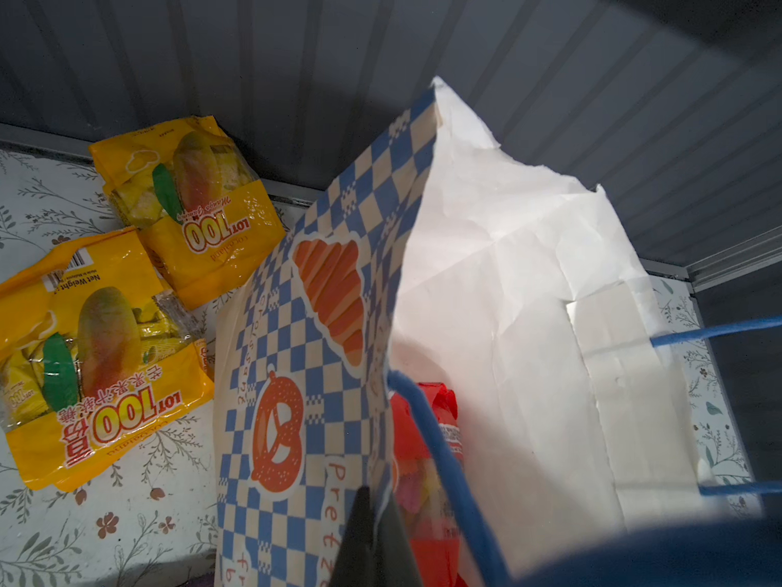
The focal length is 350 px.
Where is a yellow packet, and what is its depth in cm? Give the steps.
Location: (82, 384)
Endpoints: (26, 269), (135, 444)
Size in pixels = √((135 - 26)² + (444 - 269)²) = 206 px
Actual size ≈ 16.3 cm
Distance = focal length · actual size / size in pixels = 350 · 16.3 / 206 = 27.7 cm
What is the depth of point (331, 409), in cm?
12.8
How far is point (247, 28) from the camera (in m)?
0.30
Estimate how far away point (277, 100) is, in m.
0.36
